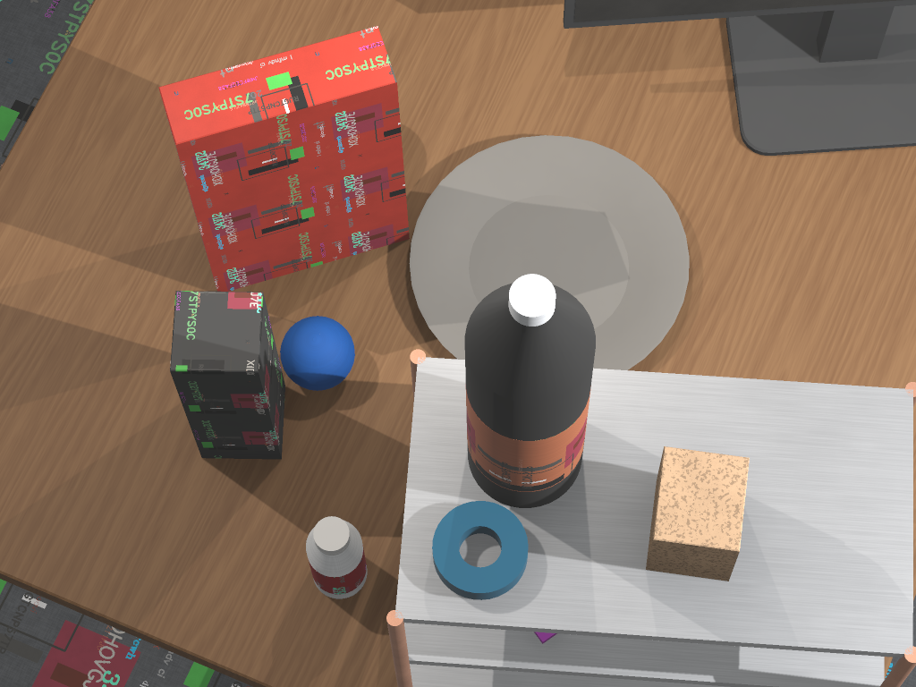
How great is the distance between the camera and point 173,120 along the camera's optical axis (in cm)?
179.8

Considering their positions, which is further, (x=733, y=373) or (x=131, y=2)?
(x=131, y=2)

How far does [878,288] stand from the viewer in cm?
206.8

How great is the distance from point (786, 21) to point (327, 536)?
696mm

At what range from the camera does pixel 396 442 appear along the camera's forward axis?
201.9cm

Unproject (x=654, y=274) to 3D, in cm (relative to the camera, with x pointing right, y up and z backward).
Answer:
(18.0, 6.4, -206.4)

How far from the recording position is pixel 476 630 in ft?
5.935

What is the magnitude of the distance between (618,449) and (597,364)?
0.308 meters

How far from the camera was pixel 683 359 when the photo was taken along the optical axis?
204.5 cm

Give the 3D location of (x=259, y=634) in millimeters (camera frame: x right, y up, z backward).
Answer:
(-172, -253, -1956)

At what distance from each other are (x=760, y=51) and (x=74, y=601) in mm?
822

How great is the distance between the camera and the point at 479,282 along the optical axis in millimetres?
2071

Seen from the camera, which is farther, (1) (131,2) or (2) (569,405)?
(1) (131,2)

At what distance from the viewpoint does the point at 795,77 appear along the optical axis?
7.017 feet

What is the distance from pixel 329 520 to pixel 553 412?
0.402m

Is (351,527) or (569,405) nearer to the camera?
(569,405)

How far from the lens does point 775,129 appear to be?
2119mm
